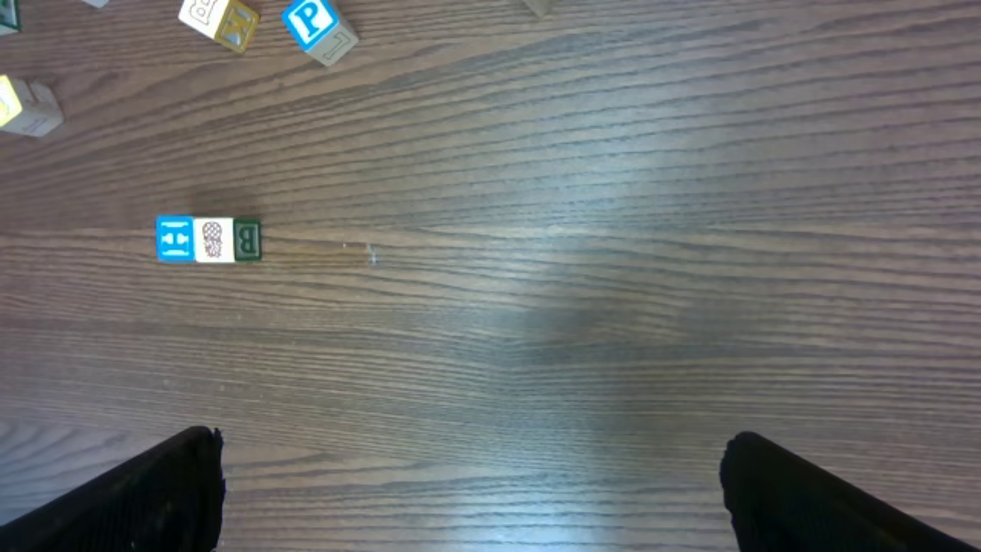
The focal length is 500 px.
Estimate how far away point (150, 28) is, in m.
0.365
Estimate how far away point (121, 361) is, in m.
0.393
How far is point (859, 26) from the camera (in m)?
0.276
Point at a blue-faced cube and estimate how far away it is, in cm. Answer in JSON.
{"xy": [175, 224], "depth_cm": 33.8}
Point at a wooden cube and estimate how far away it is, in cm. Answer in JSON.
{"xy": [32, 117], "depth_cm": 36.8}
